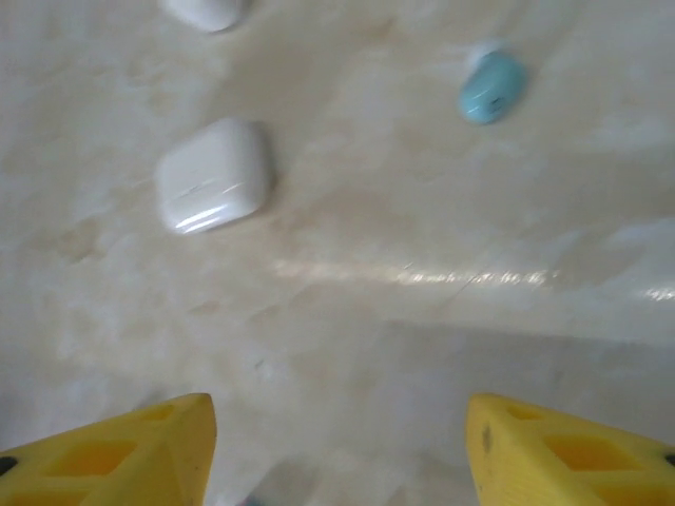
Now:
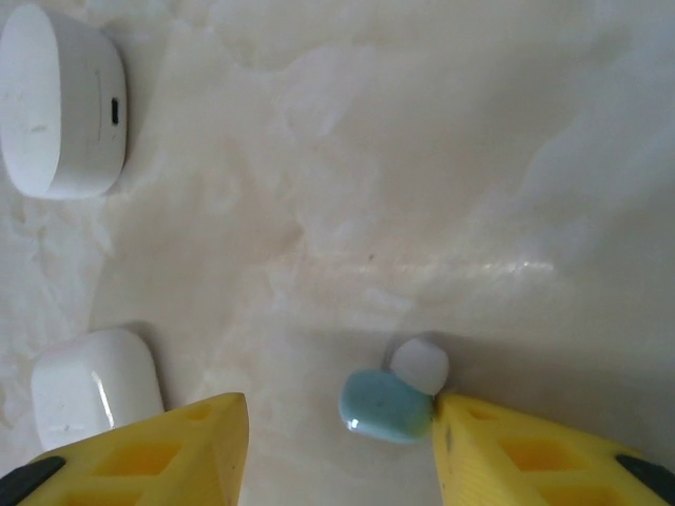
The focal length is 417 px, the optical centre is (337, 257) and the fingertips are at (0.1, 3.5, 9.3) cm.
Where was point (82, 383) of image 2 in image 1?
[216, 148]
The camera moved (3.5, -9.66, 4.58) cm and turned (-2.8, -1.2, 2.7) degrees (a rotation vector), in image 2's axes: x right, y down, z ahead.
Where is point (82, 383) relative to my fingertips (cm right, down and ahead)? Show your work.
In image 1: (216, 148)
Lens distortion: small
With the camera's turn undone = (216, 148) rotated by (2.8, 1.2, -2.7) degrees = (218, 132)
Parallax in y = 132 - 383 = -251 px
Pixels from centre = 132 - 257 = -125 px
Depth = (focal length * move down - pixels from centre * move ahead) / parallax = (417 * (-9.66) - (-125) * 4.58) / (-251) = (-4028.22 - (-572.5)) / (-251) = -3455.72 / (-251) = 13.8 cm
Right of the camera ~ -8.6 cm
Down from the camera ~ 4.2 cm
Offset = (right, down, depth) - fingertips = (-8.6, 4.2, 13.8) - (0.1, 3.5, 9.3) = (-8.7, 0.7, 4.5) cm
Between the fingers? no
